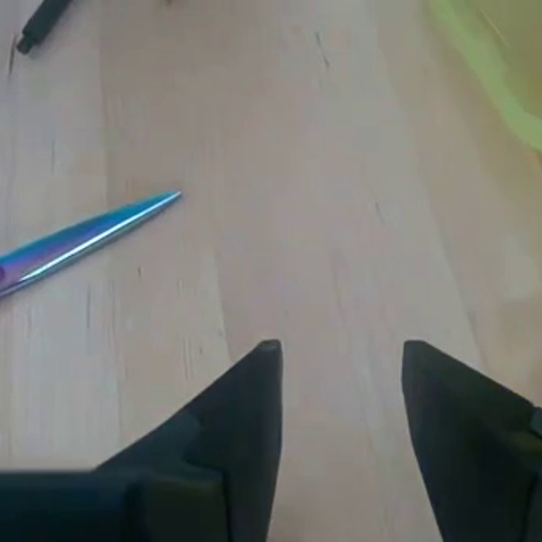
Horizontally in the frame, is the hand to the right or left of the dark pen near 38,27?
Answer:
right
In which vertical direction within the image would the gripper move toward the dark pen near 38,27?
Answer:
up
